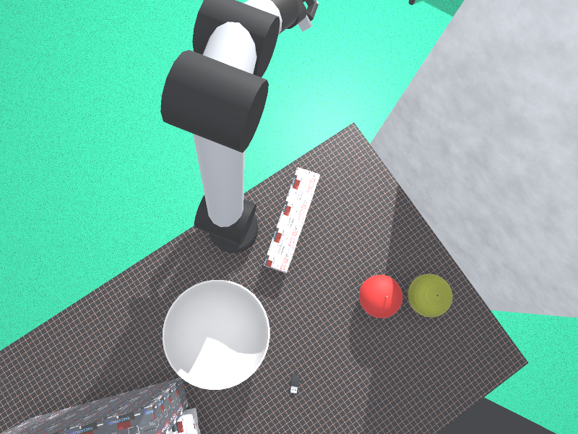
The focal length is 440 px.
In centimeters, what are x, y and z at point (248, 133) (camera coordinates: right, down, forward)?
(-4.0, -8.2, 43.6)

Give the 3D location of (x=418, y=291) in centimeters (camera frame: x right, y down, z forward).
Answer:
(24.3, 13.9, 83.1)

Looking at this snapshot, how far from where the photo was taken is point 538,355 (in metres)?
1.802

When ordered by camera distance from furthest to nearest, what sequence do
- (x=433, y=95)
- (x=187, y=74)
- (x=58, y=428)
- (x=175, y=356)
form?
(x=433, y=95), (x=175, y=356), (x=58, y=428), (x=187, y=74)

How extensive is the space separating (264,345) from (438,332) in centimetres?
35.0

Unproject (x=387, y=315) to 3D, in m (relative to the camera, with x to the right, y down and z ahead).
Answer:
(0.184, 0.183, 0.825)

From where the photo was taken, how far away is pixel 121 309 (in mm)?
869

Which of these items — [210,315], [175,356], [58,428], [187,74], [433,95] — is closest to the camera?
[187,74]

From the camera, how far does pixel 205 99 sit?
0.402 metres

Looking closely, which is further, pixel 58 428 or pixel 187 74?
pixel 58 428

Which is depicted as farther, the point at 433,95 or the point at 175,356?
the point at 433,95

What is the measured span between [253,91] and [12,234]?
1.792 metres

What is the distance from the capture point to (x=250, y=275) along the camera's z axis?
888mm

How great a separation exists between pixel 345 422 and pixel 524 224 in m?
0.540

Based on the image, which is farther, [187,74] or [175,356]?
[175,356]

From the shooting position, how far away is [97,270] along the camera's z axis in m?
1.797

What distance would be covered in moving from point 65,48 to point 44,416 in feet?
5.507

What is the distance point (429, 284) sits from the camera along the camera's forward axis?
827mm

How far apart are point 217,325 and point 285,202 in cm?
28.1

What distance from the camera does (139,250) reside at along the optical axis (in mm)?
1816

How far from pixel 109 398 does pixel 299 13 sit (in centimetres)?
74.2

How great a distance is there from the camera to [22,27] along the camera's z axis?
195.9cm

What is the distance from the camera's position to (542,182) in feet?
2.616
